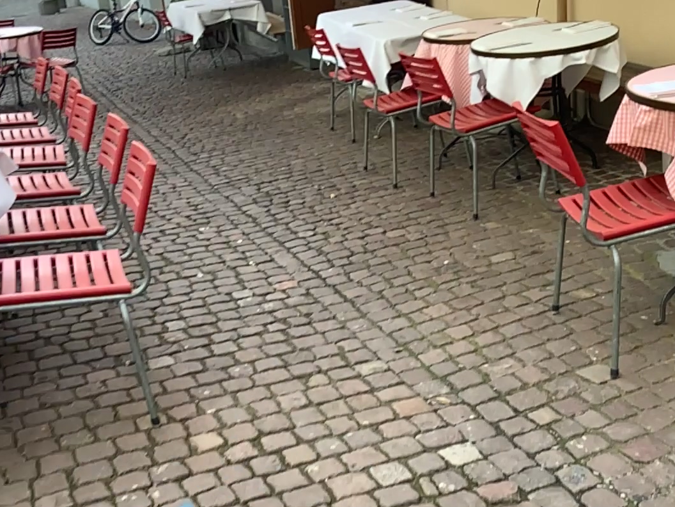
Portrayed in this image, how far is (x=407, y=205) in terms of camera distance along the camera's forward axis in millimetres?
4973

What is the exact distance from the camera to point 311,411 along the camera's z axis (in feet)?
9.88

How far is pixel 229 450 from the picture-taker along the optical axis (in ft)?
9.29

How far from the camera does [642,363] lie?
302cm

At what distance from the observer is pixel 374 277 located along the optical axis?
4077mm

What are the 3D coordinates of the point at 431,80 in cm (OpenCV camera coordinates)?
(44, -80, 470)

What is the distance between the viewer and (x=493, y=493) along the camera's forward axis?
2476 millimetres

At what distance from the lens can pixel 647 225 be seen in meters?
2.88

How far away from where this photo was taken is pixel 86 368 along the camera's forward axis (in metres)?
3.49

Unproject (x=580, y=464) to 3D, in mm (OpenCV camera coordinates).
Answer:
(609, 528, 2555)

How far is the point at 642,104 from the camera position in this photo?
10.00ft

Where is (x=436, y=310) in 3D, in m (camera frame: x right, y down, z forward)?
(0.36, 0.21, 3.66)

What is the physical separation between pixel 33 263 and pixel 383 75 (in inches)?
88.0
